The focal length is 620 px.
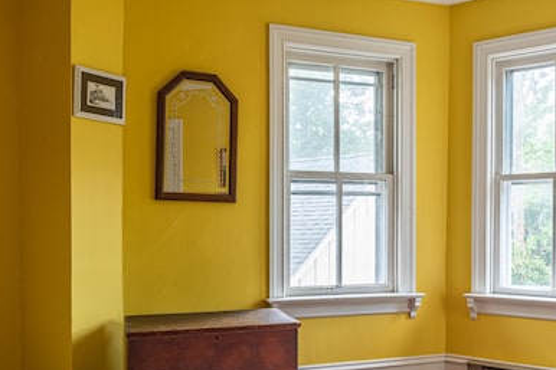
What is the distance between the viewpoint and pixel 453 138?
4000mm

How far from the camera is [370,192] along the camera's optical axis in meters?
3.95

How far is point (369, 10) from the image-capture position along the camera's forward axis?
389 cm

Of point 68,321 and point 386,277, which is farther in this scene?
point 386,277

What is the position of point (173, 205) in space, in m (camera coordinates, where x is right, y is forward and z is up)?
(-0.58, 3.50, -0.11)

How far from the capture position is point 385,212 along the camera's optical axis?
13.0 ft

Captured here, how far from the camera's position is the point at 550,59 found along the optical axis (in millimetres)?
3664

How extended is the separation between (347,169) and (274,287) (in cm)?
87

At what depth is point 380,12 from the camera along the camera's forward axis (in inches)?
154

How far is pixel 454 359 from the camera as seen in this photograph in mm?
3947

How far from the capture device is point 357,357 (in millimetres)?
3801

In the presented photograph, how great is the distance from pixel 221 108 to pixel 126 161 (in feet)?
2.00

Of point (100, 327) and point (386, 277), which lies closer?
point (100, 327)

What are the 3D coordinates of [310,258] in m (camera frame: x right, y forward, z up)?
(0.20, 3.80, -0.45)

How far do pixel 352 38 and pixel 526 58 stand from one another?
1082mm

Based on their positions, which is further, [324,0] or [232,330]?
[324,0]

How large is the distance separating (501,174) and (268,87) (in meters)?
1.55

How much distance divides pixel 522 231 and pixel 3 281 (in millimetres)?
2972

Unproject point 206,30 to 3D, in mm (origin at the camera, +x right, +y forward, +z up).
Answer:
(-402, 3576, 876)

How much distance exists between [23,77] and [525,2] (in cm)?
292

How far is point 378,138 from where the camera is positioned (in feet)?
13.1
